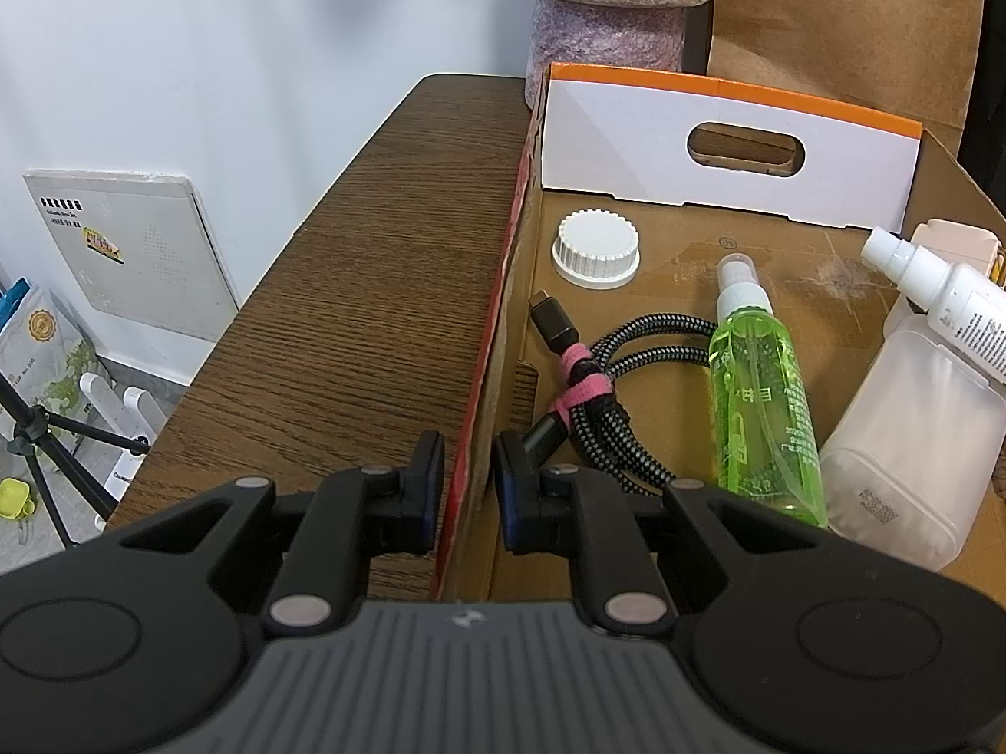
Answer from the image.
How wide is the white cap where the fingers would close on it, in metres? -> 0.039 m
Work out how far the green spray bottle at (764, 404) is from the white cap at (595, 250). Report lengths in metres. -> 0.105 m
What depth would a depth sensor at the camera report for the translucent container, in metres? -> 0.131 m
Compare the white cap with the green spray bottle: which one is closer to the camera? -> the green spray bottle
